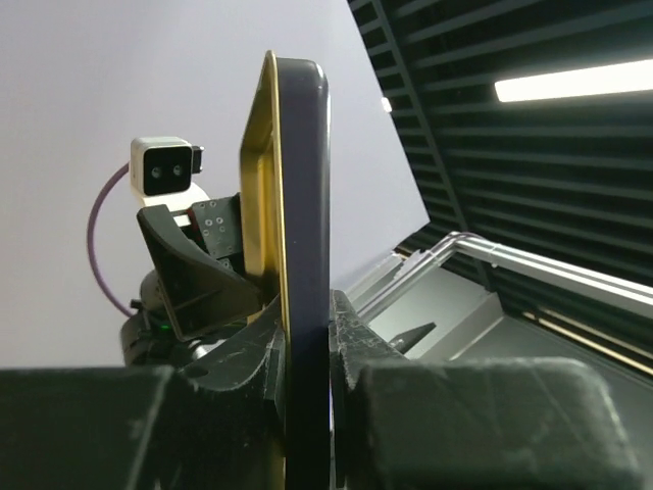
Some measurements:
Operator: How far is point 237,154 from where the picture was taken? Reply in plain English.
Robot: Roughly 28.8 inches from the viewpoint.
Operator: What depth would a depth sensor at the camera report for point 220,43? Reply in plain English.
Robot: Roughly 26.4 inches.
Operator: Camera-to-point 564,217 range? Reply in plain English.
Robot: The camera is 99.0 inches from point 564,217.
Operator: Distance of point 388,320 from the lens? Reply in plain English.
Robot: I'd estimate 138.0 inches.
